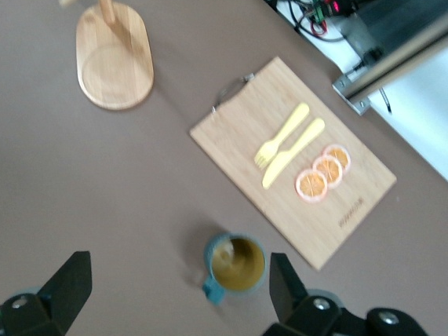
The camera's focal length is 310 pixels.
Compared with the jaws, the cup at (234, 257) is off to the right.
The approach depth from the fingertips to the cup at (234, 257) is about 335mm.
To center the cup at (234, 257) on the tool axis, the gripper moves 68mm to the right and 139mm down.
